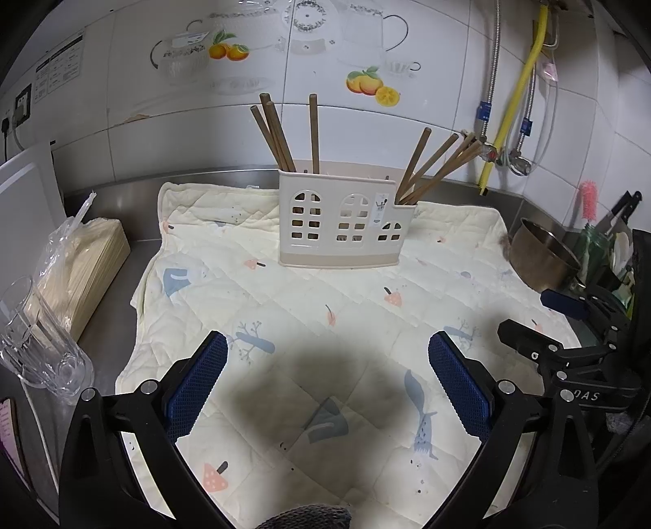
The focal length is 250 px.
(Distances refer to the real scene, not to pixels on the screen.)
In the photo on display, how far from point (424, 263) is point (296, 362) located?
0.279 m

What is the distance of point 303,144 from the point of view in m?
0.389

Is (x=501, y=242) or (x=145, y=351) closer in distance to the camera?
(x=145, y=351)

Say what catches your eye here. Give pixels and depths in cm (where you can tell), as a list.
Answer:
- quilted mat (285,293): 32.1 cm
- glass (37,338)

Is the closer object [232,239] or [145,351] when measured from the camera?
[145,351]

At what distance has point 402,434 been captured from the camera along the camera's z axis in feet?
0.611

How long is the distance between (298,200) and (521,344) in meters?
0.279

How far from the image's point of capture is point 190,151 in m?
0.348

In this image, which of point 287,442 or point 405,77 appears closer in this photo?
point 287,442

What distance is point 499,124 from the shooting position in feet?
1.324

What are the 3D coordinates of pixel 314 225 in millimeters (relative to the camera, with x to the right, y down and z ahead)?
(-18, -49, 331)

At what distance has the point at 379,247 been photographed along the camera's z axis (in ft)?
1.208

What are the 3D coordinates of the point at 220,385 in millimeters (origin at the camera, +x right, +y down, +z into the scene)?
(-105, 120, 207)

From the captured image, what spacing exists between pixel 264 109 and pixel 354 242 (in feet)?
0.702

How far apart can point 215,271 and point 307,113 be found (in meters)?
0.287

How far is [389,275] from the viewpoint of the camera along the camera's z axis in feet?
1.238

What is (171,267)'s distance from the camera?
12.06 inches

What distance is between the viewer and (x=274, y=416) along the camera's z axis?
19.4cm
